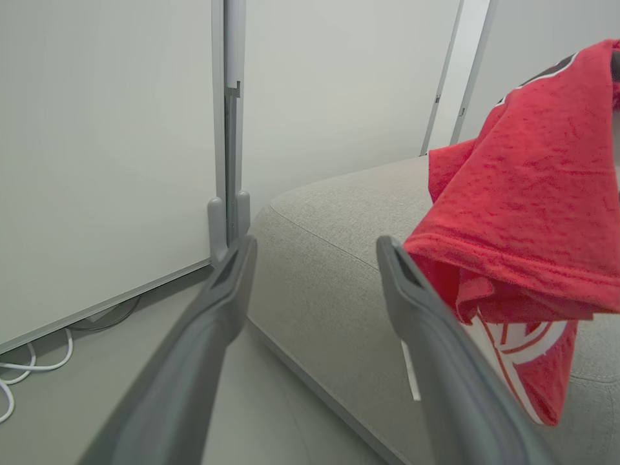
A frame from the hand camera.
Query: Where along the depth axis is the spot at (456, 77), counting from the camera? Tell me briefly.
Result: Roughly 1275 mm.
Query: When you look at this photo, can you tell me which of the two, the spot at (67, 270) or the spot at (573, 298), is positioned farther away from the camera that took it? Answer in a sentence.
Result: The spot at (67, 270) is the more distant one.
Query: Pick the nearer of the spot at (55, 81) and the spot at (245, 80). Answer in a sentence.
Result: I'd say the spot at (55, 81).
Query: distance from camera to the spot at (372, 122)? Answer in a sentence.
Result: It's roughly 1098 mm from the lens.
Query: Is the camera more than 500 mm away from the spot at (296, 137)? True or false?
Result: true
Query: How far apart are the spot at (372, 122) and the spot at (67, 270) in real space, point to point? Tell me briefly.
Result: Around 957 mm, point to point.
